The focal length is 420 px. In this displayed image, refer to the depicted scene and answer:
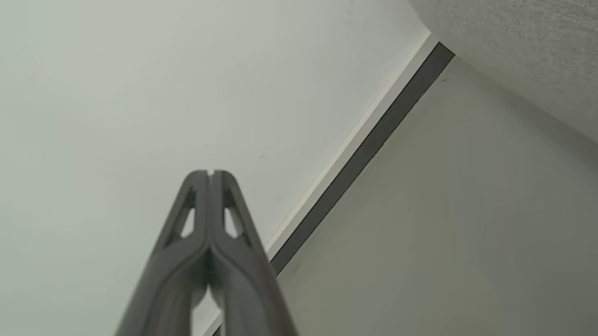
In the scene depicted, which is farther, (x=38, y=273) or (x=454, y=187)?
(x=38, y=273)

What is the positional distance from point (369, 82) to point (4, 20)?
578 millimetres

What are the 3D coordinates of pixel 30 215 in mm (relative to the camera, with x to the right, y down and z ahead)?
(-502, 90, 703)

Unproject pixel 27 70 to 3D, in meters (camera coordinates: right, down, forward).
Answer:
(-0.409, -0.150, 0.562)

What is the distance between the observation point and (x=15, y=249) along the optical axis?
735mm

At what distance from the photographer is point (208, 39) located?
24.24 inches

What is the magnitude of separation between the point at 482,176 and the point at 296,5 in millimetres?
360

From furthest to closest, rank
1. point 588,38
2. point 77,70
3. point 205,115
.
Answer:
point 205,115
point 77,70
point 588,38

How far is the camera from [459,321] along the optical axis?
586 mm

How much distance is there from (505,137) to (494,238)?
0.465 feet

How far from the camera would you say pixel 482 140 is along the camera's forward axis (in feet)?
2.14

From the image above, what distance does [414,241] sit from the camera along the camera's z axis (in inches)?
26.98

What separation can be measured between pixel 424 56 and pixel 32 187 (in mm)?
709

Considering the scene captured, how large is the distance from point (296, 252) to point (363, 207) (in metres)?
0.20

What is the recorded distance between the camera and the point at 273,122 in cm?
72.7

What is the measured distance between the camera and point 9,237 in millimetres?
716

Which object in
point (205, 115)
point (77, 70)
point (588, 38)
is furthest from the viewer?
point (205, 115)

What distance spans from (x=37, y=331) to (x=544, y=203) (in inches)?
39.68

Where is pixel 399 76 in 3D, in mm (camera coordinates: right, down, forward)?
(163, -153, 731)

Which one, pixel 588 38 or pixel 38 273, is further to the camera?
pixel 38 273

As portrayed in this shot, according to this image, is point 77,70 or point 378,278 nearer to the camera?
point 77,70

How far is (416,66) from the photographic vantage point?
0.72 m

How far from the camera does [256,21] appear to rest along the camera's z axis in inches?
24.47
